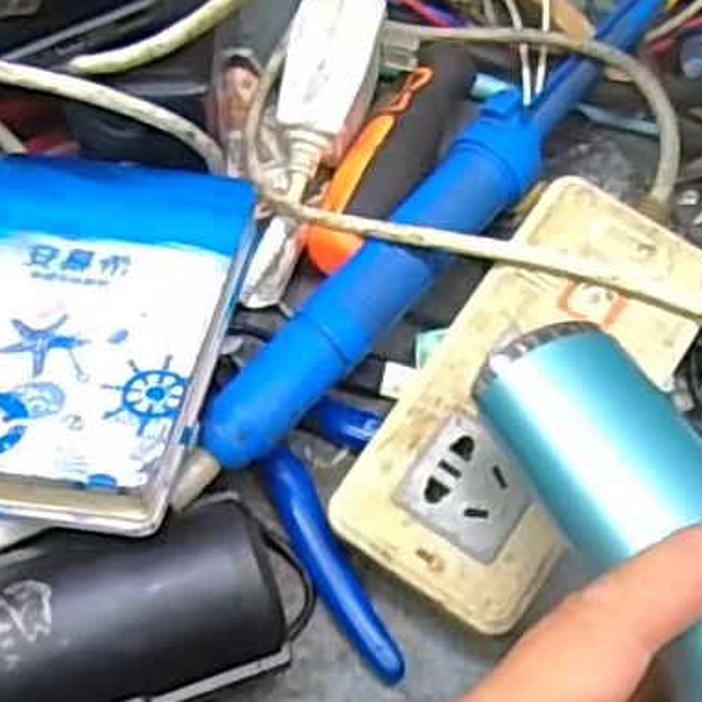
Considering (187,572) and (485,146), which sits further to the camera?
(485,146)

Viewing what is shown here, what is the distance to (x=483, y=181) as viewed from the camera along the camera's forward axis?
1.290 ft

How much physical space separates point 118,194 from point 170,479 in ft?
0.39

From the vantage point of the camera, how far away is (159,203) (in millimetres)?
390

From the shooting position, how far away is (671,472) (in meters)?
0.27

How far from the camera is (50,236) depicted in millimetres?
374

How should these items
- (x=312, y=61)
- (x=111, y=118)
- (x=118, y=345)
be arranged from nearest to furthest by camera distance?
(x=118, y=345) → (x=111, y=118) → (x=312, y=61)

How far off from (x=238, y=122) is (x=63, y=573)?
0.21 m

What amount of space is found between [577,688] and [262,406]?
0.15 meters

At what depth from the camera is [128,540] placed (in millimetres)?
317

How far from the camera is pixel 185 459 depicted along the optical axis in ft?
1.12

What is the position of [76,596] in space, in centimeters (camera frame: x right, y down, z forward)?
(-7.6, 6.8, 30.9)

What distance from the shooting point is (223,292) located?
1.185 ft

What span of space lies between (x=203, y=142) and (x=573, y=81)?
151mm

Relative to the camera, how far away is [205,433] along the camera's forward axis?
0.35 metres

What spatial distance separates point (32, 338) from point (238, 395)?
0.07 m

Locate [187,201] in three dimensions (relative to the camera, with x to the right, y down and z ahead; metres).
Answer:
(-0.059, -0.053, 0.392)

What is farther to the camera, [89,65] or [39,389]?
[89,65]

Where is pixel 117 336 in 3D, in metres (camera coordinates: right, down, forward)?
(-0.072, -0.005, 0.339)

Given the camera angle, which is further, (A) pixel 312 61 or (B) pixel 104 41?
(A) pixel 312 61

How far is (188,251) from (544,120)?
149 mm

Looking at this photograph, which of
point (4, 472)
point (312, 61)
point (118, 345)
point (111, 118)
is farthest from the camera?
point (312, 61)

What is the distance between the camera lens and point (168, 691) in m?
0.32
